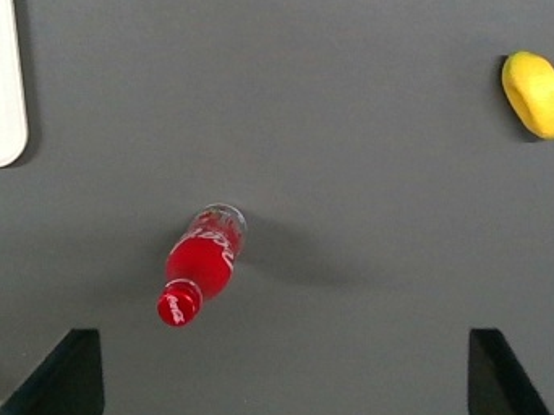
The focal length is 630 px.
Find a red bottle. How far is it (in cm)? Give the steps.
Pixel: (200, 265)
Edge pixels: (171, 251), (229, 280)
Size in pixels = √((229 − 171)² + (280 − 251)²) = 65 px
Real size ≈ 5.2 cm
Depth = focal length × real size / size in pixels = 630 × 5.2 / 65 = 50.4 cm
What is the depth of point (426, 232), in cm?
62.0
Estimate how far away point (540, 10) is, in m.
0.590
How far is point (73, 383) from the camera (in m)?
0.125
